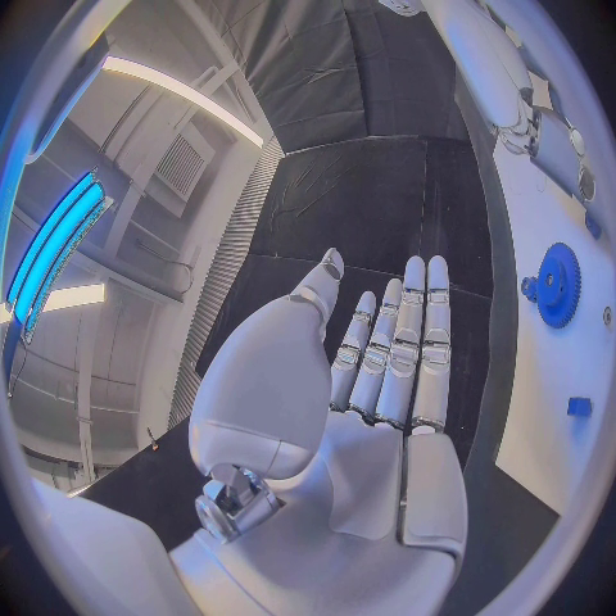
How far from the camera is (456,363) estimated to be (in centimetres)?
48.1

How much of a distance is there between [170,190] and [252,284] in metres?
1.488

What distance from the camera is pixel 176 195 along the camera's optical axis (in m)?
1.397

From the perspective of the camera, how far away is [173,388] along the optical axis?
1.140 metres

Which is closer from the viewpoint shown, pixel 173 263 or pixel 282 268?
pixel 282 268

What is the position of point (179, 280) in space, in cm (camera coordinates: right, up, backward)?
(-131.2, 23.8, -143.7)

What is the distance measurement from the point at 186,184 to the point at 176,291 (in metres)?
0.973

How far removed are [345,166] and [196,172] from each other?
1712 millimetres

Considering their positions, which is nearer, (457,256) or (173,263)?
(457,256)

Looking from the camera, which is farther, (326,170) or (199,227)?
(199,227)

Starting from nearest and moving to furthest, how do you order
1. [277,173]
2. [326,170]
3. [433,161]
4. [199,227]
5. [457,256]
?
1. [457,256]
2. [433,161]
3. [326,170]
4. [277,173]
5. [199,227]

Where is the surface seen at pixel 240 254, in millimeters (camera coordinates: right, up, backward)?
(-505, 320, -1172)

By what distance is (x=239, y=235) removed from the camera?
125.9 centimetres

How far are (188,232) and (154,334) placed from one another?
0.902m

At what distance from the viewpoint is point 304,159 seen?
3.727ft

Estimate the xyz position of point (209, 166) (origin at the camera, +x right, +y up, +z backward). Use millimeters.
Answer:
(-1219, 1393, -1625)

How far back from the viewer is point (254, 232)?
44.65 inches

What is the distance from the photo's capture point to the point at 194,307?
129.1 centimetres

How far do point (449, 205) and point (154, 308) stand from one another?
235.3 cm

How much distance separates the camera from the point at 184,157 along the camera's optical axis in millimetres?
1322

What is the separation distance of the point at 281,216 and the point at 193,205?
4.291 ft

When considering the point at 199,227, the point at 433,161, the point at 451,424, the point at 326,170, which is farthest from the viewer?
the point at 199,227

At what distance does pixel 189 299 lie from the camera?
4.420 ft
